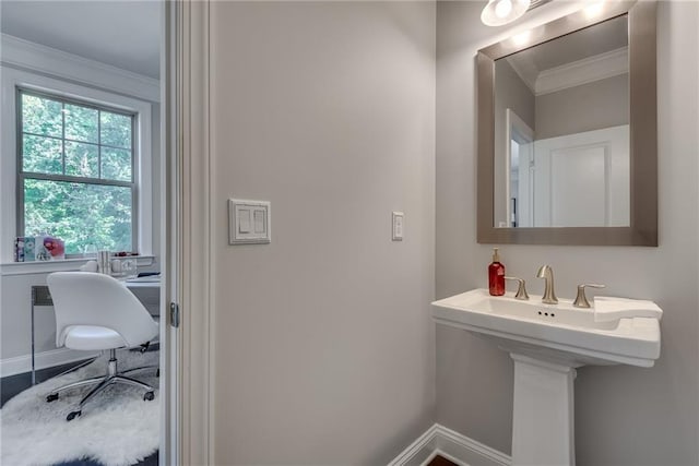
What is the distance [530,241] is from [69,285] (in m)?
2.51

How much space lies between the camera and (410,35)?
1.54 metres

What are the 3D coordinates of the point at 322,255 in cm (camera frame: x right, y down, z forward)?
(-9, 8, 115)

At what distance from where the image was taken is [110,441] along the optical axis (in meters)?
1.70

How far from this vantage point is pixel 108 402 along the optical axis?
6.82ft

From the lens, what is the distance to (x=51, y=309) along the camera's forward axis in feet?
8.88

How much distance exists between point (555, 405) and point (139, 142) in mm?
3833

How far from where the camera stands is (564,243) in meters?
1.32

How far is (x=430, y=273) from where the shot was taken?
5.53 ft

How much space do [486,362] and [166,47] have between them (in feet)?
5.57

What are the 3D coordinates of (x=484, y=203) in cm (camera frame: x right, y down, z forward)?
(63, -14, 151)

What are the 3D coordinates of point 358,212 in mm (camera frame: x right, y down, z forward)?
(37, -82, 1288)

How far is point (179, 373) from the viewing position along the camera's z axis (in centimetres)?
80

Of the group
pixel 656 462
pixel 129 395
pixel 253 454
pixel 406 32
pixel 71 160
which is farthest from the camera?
pixel 71 160

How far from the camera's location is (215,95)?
0.85 meters

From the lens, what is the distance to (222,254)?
2.85ft

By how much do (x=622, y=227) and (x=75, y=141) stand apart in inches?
153

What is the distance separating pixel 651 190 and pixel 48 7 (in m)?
3.45

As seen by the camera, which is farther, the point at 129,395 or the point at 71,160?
the point at 71,160

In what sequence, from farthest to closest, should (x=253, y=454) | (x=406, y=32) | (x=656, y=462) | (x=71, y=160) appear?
(x=71, y=160)
(x=406, y=32)
(x=656, y=462)
(x=253, y=454)

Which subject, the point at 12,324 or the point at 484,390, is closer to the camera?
the point at 484,390

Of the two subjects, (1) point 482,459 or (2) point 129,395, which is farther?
(2) point 129,395

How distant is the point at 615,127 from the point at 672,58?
25cm
